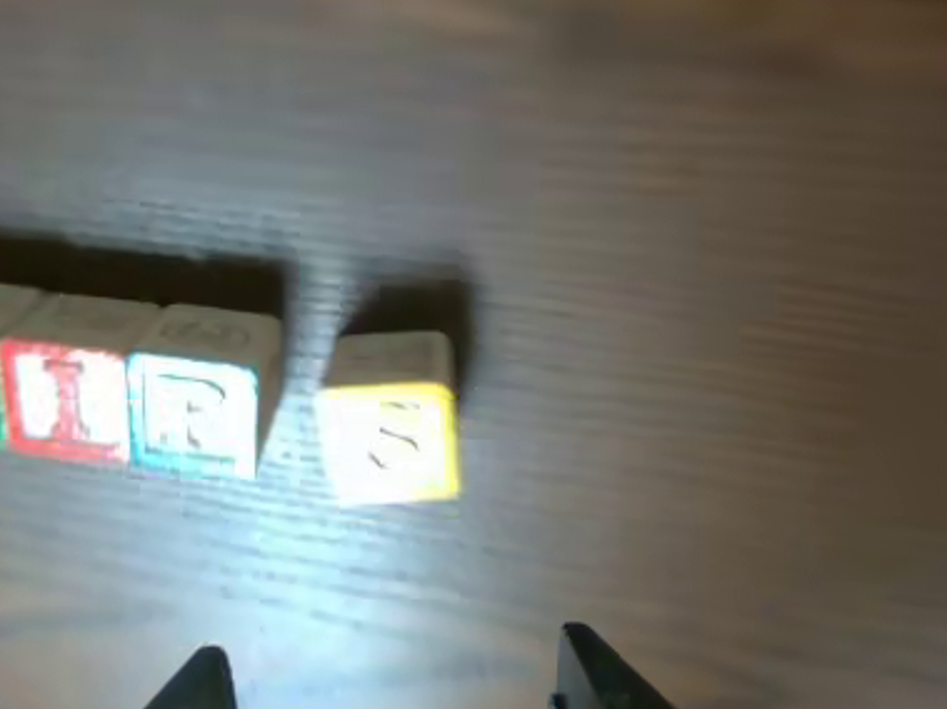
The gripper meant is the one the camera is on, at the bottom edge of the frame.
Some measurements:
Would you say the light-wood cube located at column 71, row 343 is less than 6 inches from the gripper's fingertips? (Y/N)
Y
